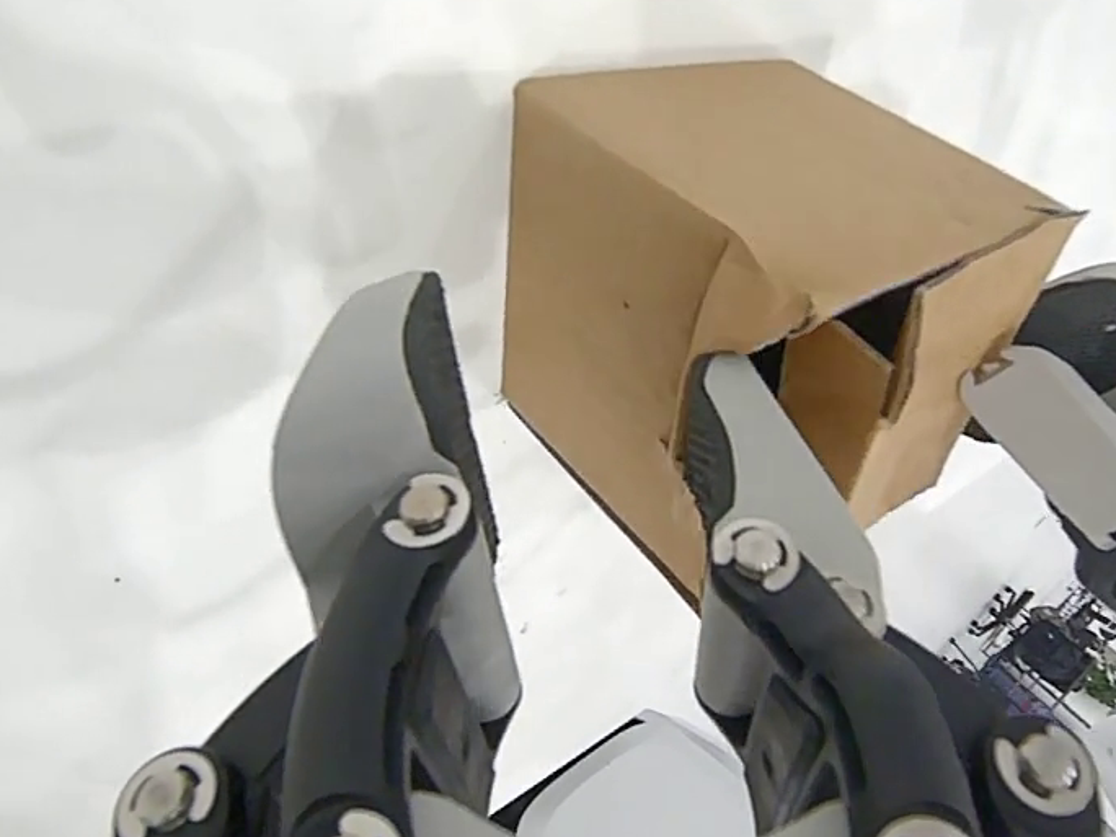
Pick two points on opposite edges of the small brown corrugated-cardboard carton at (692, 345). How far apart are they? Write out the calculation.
Real size ≈ 10.8 cm
Edge pixels: (606, 506), (834, 85)
Apparent size = √((834 - 606)² + (506 - 85)²) = 479 px
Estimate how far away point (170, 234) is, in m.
0.123
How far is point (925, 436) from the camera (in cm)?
17.9
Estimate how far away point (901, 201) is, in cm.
14.6
